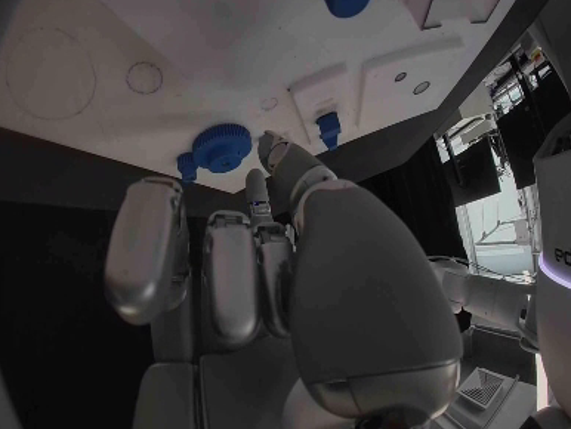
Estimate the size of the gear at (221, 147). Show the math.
Actual size: about 4.3 cm
Endpoints: (214, 126), (229, 171)
Size in pixels = sqrt((229 - 214)^2 + (171 - 126)^2) = 47 px
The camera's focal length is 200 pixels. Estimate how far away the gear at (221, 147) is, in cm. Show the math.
Depth = focal length * actual size / size in pixels = 200 * 4.3 / 47 = 18.3 cm
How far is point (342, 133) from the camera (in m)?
0.26
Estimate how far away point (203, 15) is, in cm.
7.2
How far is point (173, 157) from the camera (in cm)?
17.3
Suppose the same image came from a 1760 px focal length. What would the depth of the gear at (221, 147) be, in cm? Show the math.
Depth = focal length * actual size / size in pixels = 1760 * 4.3 / 47 = 161.0 cm
